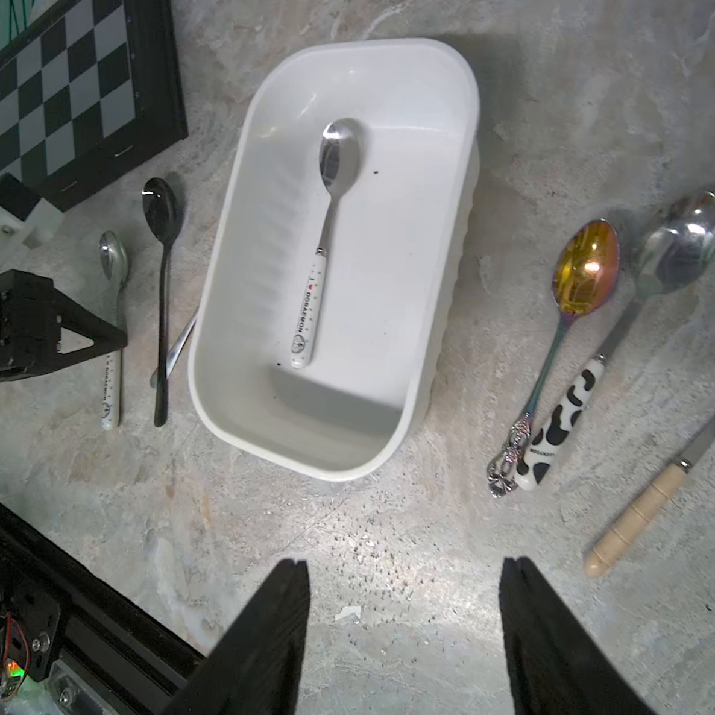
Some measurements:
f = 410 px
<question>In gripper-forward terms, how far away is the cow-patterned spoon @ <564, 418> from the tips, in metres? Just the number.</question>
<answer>0.129</answer>
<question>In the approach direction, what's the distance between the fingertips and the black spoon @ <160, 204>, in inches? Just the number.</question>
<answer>12.5</answer>
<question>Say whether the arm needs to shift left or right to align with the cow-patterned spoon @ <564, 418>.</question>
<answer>right</answer>
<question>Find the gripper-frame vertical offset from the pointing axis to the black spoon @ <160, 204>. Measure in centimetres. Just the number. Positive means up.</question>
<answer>3.4</answer>
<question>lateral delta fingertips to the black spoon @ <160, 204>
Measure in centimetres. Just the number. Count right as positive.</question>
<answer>-21.2</answer>
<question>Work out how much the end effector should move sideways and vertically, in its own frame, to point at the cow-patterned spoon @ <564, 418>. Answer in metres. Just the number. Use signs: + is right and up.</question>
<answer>0.097, -0.048</answer>
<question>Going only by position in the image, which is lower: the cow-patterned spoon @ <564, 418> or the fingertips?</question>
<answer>the fingertips</answer>
